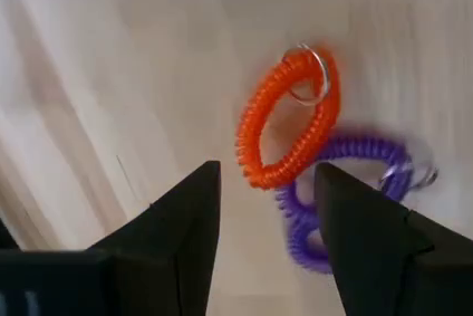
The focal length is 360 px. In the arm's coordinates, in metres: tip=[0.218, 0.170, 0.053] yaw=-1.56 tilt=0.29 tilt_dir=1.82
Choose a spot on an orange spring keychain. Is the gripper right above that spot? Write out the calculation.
Orange spring keychain: pixel (286, 121)
Going straight down, the gripper lands at: (300, 113)
Gap right in the image ≈ -0.007 m
Gap up in the image ≈ -0.004 m
Image right, in the arm's axes = (cos(yaw), sin(yaw)) = (cos(-1.56), sin(-1.56)) = (0.011, -1.000)
Image up, in the arm's axes = (-sin(yaw), cos(yaw)) = (1.000, 0.011)
Move = gap right × image right + gap up × image up = -0.007 × (0.011, -1.000) + (-0.004) × (1.000, 0.011) = (-0.004, 0.007) m
Target = tip + move = (0.218, 0.170) + (-0.004, 0.007) = (0.214, 0.177) m
Length of the move = √((-0.004)² + 0.007²) = 0.008 m
Lined up (within 0.02 m)? 0.008 < 0.02, so yes
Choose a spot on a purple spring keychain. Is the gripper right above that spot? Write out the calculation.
Purple spring keychain: pixel (364, 147)
Going straight down, the gripper lands at: (300, 113)
Gap right in the image ≈ 0.028 m
Gap up in the image ≈ -0.011 m
Image right, in the arm's axes = (cos(yaw), sin(yaw)) = (cos(-1.56), sin(-1.56)) = (0.011, -1.000)
Image up, in the arm's axes = (-sin(yaw), cos(yaw)) = (1.000, 0.011)
Move = gap right × image right + gap up × image up = 0.028 × (0.011, -1.000) + (-0.011) × (1.000, 0.011) = (-0.011, -0.028) m
Target = tip + move = (0.218, 0.170) + (-0.011, -0.028) = (0.207, 0.142) m
Length of the move = √((-0.011)² + (-0.028)²) = 0.030 m
Lined up (within 0.02 m)? 0.030 ≥ 0.02, so no
